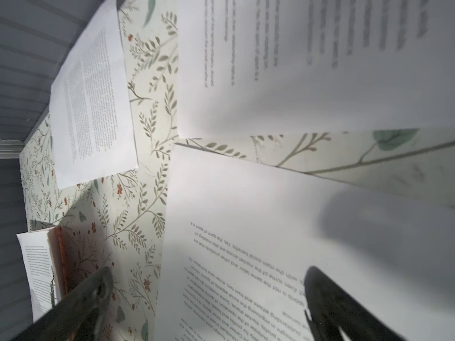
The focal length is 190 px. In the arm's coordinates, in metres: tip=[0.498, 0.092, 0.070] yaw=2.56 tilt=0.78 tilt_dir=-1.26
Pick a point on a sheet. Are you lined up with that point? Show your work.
Sheet: pixel (258, 221)
Where the gripper would land if lowered vertically: (255, 242)
Offset right in the picture ≈ 0.002 m
Offset up in the picture ≈ 0.015 m
Picture right, in the arm's axes = (cos(yaw), sin(yaw)) = (cos(2.56), sin(2.56)) = (-0.836, 0.549)
Picture up, in the arm's axes = (-sin(yaw), cos(yaw)) = (-0.549, -0.836)
Move = offset right × picture right + offset up × picture up = 0.002 × (-0.836, 0.549) + 0.015 × (-0.549, -0.836) = (-0.010, -0.011) m
Target = tip + move = (0.498, 0.092) + (-0.010, -0.011) = (0.488, 0.081) m
Distance to move = √((-0.010)² + (-0.011)²) = 0.015 m
Lined up (within 0.02 m)? 0.015 < 0.02, so yes
